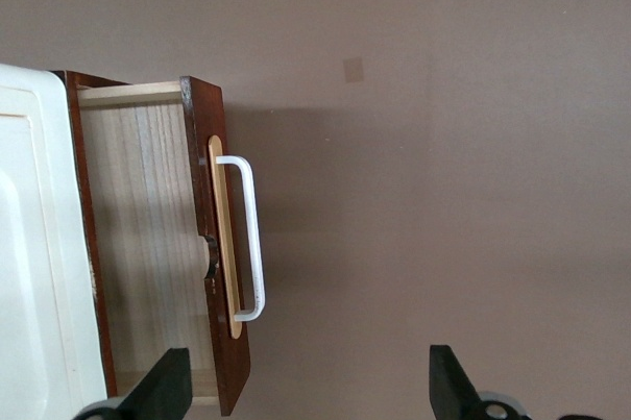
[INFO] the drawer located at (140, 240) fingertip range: 310 mm
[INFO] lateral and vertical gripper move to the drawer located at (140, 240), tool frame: left: 186 mm / down: 26 mm
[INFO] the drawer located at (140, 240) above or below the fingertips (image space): above
